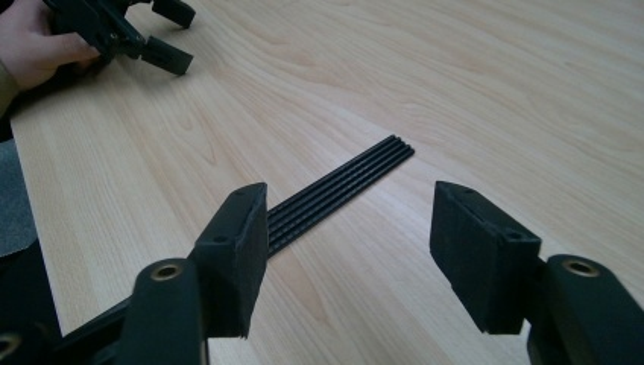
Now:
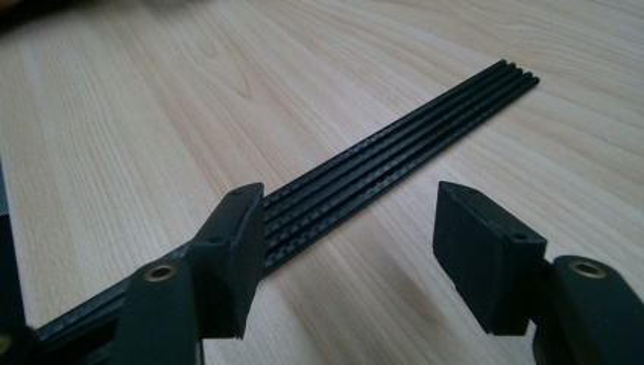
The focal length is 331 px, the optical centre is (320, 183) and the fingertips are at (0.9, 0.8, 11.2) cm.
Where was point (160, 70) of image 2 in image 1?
[148, 141]
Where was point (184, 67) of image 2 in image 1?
[167, 138]
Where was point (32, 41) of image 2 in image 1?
[49, 115]
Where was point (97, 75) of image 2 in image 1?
[101, 144]
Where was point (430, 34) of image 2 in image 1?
[349, 111]
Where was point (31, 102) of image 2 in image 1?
[51, 168]
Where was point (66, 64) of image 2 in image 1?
[76, 135]
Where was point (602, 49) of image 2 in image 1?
[463, 125]
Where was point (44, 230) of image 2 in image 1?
[68, 266]
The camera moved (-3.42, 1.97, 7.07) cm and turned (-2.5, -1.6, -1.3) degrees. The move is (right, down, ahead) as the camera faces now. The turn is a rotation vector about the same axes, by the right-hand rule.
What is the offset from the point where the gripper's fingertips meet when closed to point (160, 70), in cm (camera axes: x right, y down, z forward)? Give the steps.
Same point in image 1: (148, 141)
Lens distortion: small
Corrected for the turn = (148, 141) rotated by (2.5, 1.6, 1.3) degrees = (160, 123)
Shift in y = 123 - 70 = 53 px
Pixels from centre = 123 - 183 = -60 px
Depth = (focal length · move down - pixels from centre · move ahead) / shift = (331 · 1.97 - (-60) · 7.07) / 53 = (652.07 - (-424.2)) / 53 = 1076.27 / 53 = 20.3 cm
Right of the camera = (x - centre x) · depth / focal length = (160 - 320) · 20.3 / 331 = -9.8 cm
Down from the camera = (y - centre y) · depth / focal length = (70 - 183) · 20.3 / 331 = -6.9 cm
Offset = (right, down, depth) - fingertips = (-9.8, -6.9, 20.3) - (0.9, 0.8, 11.2) = (-10.7, -7.7, 9.1) cm
Would closing now pinch that exact spot? no
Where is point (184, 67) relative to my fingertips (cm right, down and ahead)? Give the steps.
Same point in image 1: (167, 138)
Lens distortion: small
Corrected for the turn = (167, 138) rotated by (2.5, 1.6, 1.3) degrees = (178, 120)
Shift in y = 120 - 67 = 53 px
Pixels from centre = 120 - 183 = -63 px
Depth = (focal length · move down - pixels from centre · move ahead) / shift = (331 · 1.97 - (-63) · 7.07) / 53 = (652.07 - (-445.41)) / 53 = 1097.48 / 53 = 20.7 cm
Right of the camera = (x - centre x) · depth / focal length = (184 - 320) · 20.7 / 331 = -8.5 cm
Down from the camera = (y - centre y) · depth / focal length = (67 - 183) · 20.7 / 331 = -7.3 cm
Offset = (right, down, depth) - fingertips = (-8.5, -7.3, 20.7) - (0.9, 0.8, 11.2) = (-9.4, -8.1, 9.5) cm
Would closing now pinch that exact spot? no
